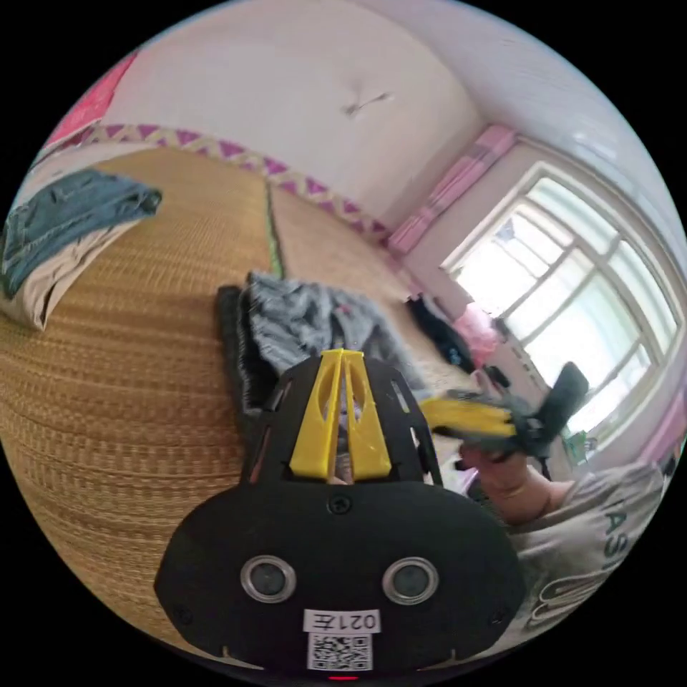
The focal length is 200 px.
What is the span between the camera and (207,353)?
31.7 cm

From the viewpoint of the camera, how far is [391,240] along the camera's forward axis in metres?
2.81

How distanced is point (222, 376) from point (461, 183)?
3400mm

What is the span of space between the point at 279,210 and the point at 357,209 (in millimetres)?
1825

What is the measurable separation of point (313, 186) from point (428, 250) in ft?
5.95

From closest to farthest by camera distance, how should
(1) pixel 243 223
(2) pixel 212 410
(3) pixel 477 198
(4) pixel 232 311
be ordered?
(2) pixel 212 410
(4) pixel 232 311
(1) pixel 243 223
(3) pixel 477 198

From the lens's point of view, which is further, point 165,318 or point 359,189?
point 359,189

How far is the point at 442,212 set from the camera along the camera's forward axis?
7.608ft

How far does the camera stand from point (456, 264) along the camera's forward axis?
2.35 meters

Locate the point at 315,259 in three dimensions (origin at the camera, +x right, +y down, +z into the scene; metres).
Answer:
(-0.145, -0.452, 0.943)

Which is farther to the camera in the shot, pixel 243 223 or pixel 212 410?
pixel 243 223

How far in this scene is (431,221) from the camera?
2449mm

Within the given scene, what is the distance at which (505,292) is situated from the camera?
2.02m

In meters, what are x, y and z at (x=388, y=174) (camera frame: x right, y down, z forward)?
(0.596, -2.430, 2.129)

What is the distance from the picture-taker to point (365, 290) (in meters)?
1.08

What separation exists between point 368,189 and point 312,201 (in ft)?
2.69

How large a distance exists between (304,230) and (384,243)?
2289 mm

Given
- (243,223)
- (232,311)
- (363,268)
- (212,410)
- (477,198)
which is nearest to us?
(212,410)

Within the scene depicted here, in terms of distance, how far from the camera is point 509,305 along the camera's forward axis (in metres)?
2.00

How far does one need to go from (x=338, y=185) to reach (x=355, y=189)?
24.4cm

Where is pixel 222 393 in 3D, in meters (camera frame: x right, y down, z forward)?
(-0.204, 0.072, 0.297)

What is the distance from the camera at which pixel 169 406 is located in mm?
223
